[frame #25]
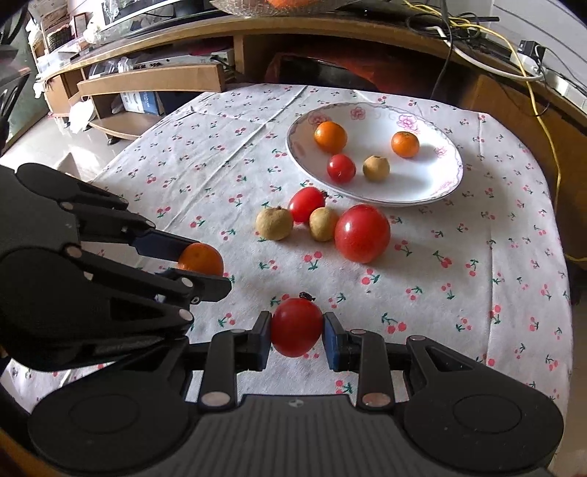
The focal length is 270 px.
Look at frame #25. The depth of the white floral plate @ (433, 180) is 24.6 centimeters.
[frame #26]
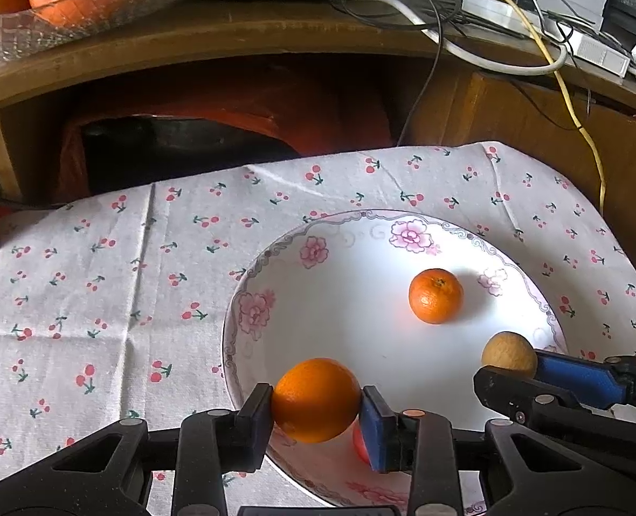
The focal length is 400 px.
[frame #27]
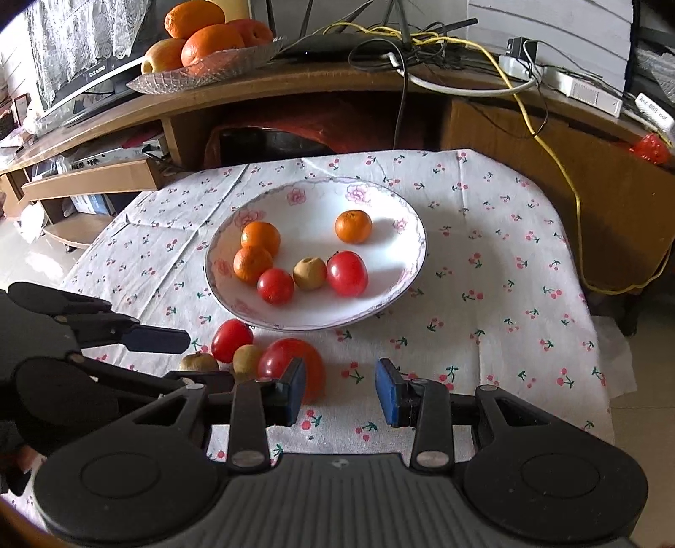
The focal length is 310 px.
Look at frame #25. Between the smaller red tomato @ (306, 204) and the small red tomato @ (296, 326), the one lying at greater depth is the smaller red tomato.
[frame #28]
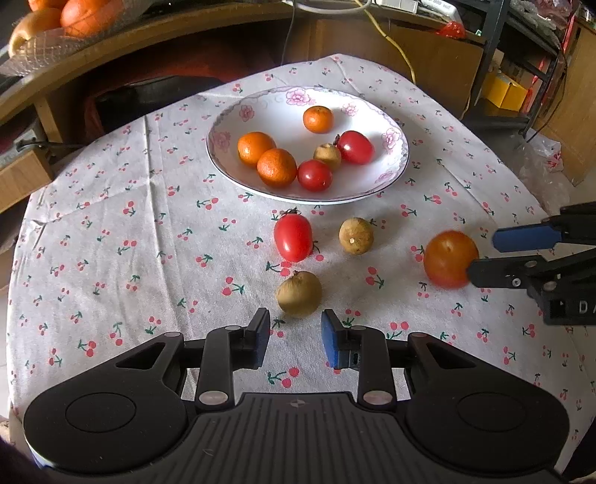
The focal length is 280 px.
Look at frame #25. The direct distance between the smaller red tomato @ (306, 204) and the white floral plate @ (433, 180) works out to 13.8 centimeters.
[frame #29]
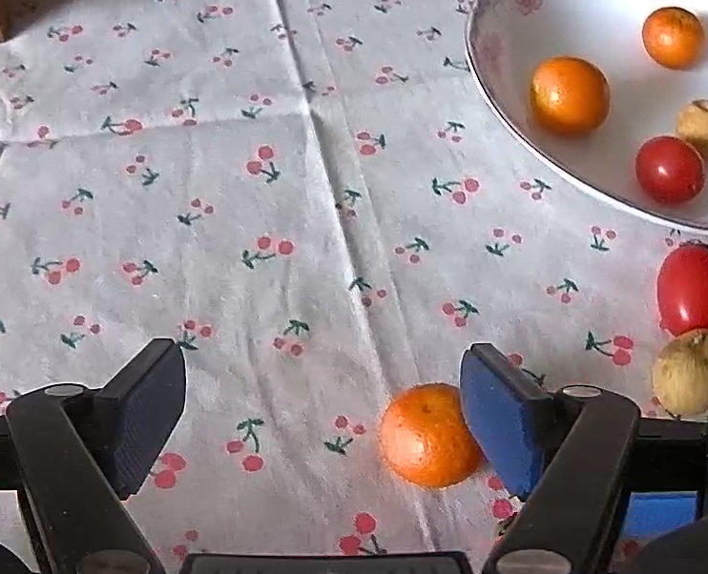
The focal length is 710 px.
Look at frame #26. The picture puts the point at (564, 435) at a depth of 9.7 centimeters.
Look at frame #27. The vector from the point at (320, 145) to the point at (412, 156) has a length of 14.6 centimeters.
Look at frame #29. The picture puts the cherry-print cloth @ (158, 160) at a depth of 28.1 centimeters.
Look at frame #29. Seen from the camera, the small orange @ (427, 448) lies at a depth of 19.9 centimeters.
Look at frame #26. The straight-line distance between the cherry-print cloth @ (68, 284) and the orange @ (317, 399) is 20.3 centimeters.
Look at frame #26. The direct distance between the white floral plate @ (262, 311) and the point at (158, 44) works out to 18.5 centimeters.
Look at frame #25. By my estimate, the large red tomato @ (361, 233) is 18.6 centimeters from the camera.
